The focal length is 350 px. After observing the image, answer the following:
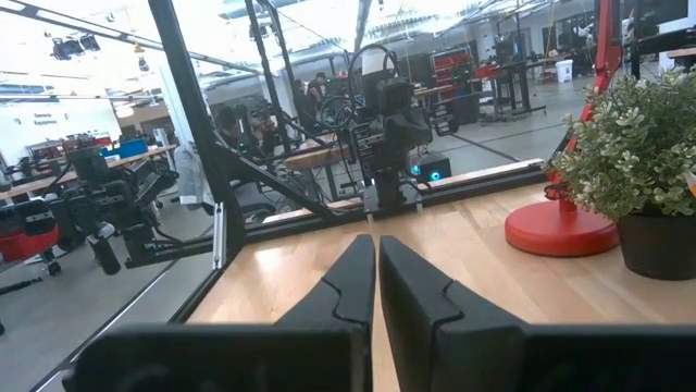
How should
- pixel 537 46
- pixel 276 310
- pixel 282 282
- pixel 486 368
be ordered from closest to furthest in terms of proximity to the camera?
1. pixel 486 368
2. pixel 276 310
3. pixel 282 282
4. pixel 537 46

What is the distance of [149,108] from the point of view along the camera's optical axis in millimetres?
4835

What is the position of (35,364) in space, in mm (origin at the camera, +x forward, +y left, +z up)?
(2132, 1892, -1036)

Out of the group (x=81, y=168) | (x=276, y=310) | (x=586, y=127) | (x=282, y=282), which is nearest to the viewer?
(x=586, y=127)

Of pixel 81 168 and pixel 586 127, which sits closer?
pixel 586 127

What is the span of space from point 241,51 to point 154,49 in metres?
1.42

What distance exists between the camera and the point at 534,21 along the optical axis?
4.28m

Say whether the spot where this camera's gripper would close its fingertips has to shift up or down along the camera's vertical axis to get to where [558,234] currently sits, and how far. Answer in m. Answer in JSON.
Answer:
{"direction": "down", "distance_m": 0.035}

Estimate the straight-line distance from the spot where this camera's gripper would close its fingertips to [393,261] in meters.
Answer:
0.02

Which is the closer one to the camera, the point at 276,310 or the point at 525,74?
the point at 276,310

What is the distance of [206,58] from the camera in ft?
13.90

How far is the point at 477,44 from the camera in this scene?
454.7 cm

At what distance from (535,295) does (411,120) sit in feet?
1.06

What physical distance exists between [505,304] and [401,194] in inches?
15.41

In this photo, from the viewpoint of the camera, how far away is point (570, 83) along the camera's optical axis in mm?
4243

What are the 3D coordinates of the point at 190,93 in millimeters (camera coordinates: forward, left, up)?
(709, 314, 203)

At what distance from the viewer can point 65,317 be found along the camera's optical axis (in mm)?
2661

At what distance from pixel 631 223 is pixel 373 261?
0.41 m

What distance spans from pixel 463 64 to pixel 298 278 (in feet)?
15.47

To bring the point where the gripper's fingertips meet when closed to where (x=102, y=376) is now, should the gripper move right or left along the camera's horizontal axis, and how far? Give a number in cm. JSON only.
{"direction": "left", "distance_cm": 3.6}

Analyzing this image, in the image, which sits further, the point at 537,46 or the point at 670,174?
the point at 537,46

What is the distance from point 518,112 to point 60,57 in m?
5.83

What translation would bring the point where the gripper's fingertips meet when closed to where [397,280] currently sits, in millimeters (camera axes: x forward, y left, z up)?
(-27, -1, -2)

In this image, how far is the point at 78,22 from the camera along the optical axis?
4301mm

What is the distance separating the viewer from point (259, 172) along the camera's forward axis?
757 mm

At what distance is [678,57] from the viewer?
9.613ft

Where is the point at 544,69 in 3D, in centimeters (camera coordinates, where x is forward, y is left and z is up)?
(436.3, -246.6, 155.2)
